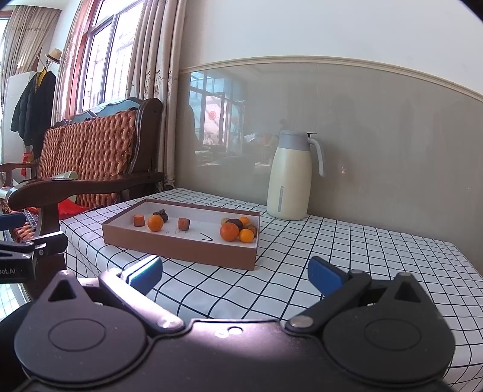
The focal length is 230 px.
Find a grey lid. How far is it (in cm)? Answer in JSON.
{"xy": [290, 139], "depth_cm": 63.4}
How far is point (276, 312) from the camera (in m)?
0.295
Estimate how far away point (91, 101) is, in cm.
166.7
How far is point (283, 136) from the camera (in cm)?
65.0
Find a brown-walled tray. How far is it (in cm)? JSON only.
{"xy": [202, 244], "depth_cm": 40.3}
